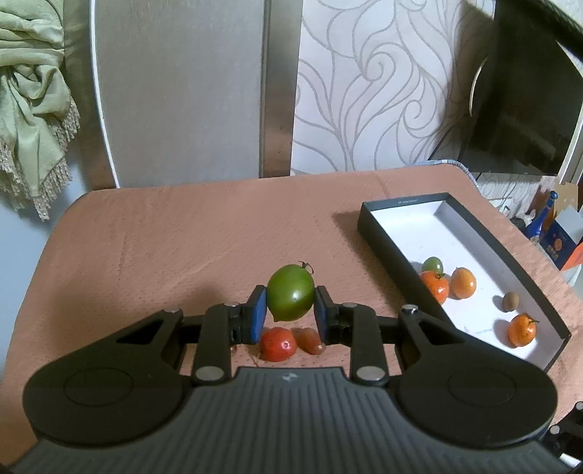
### Pick the farther one: the spot at pixel <231, 134> or the spot at pixel <428, 227>.
That's the spot at pixel <231, 134>.

### Estimate how far from the lens the spot at pixel <281, 304> is. (Unit: metres)
0.143 metres, roughly.

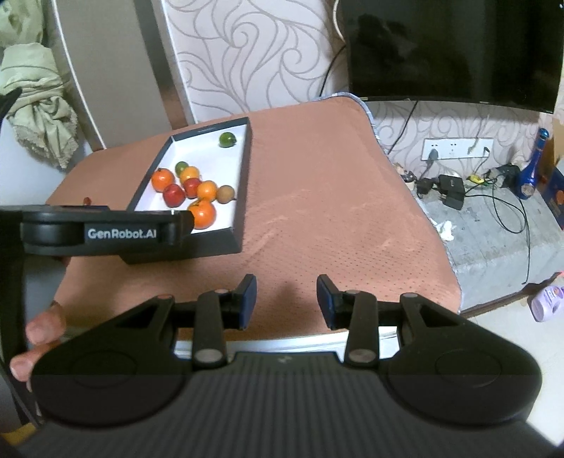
### Pick the farther one: the spot at pixel <310, 317> or the spot at pixel <129, 317>.
That's the spot at pixel <310, 317>.

### Estimate how far from the lens the spot at pixel <350, 43> is. (Unit: metres)
0.515 metres, roughly.

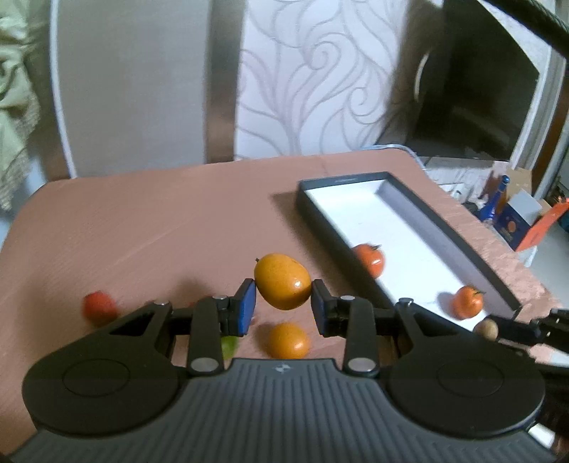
### Pick the farther one: the spot at pixel <404, 410> or the spot at pixel <421, 291>.
That's the spot at pixel <421, 291>.

### Estimate how far from the lens the spot at pixel <202, 85> is. (Unit: metres)
0.397 metres, roughly.

